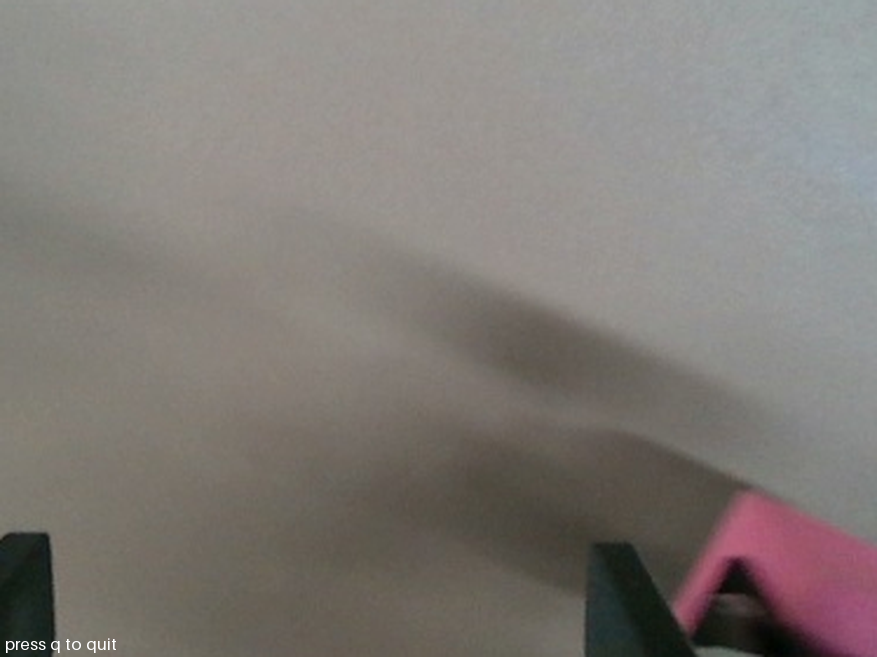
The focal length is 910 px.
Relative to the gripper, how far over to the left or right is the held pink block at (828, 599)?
right 12.3 cm

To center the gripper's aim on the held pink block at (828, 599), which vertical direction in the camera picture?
down

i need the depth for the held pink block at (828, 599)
around 22.5 cm

